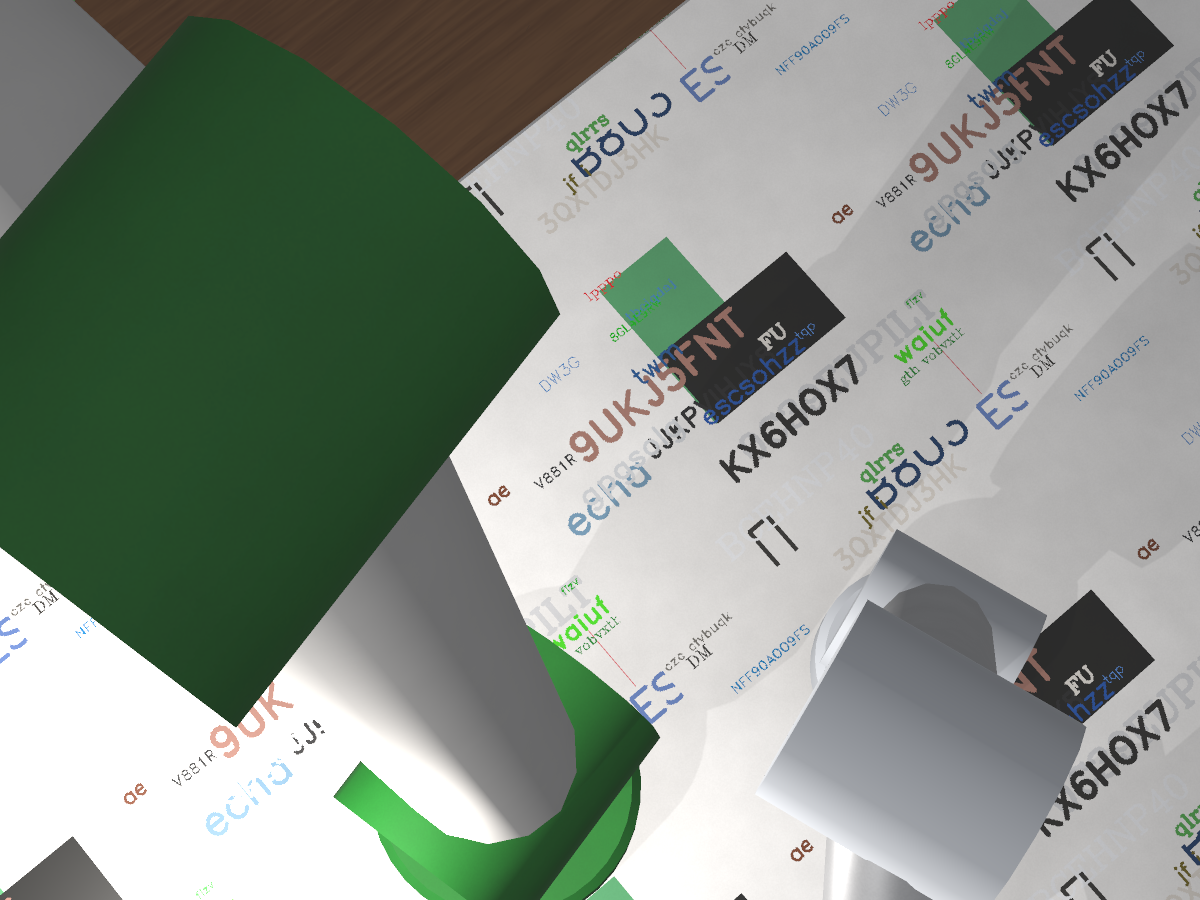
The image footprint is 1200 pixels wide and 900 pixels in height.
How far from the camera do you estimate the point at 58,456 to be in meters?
0.401

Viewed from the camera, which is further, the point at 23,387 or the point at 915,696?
the point at 915,696

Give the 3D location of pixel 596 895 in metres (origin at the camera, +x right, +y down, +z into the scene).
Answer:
(-0.002, 0.202, 1.069)

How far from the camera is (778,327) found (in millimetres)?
1130

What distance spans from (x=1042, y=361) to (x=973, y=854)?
50.8 cm

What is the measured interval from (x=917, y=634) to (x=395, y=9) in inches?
50.20

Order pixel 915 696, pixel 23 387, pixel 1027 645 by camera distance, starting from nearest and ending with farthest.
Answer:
1. pixel 23 387
2. pixel 915 696
3. pixel 1027 645

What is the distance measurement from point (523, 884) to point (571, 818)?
0.032m

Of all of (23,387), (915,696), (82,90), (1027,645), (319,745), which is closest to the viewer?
(23,387)

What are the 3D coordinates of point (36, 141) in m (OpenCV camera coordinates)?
(-0.111, -0.061, 0.466)

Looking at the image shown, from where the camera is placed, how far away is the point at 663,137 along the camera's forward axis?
1152 mm

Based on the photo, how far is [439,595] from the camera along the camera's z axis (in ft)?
1.822

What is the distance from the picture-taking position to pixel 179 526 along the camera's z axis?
405 mm

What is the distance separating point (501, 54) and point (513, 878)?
1.046 metres

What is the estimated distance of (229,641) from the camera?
0.417 meters

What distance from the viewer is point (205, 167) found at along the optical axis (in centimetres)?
41.3

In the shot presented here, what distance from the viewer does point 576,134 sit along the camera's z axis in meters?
1.152

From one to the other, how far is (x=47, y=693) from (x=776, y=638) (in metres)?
0.338

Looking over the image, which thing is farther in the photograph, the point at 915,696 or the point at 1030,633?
the point at 1030,633

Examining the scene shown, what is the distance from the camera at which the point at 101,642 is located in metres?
1.095

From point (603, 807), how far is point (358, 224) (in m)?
0.573

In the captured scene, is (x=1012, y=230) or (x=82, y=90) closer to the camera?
(x=82, y=90)

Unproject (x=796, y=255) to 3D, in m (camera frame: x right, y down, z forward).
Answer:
(0.095, -0.094, 1.138)
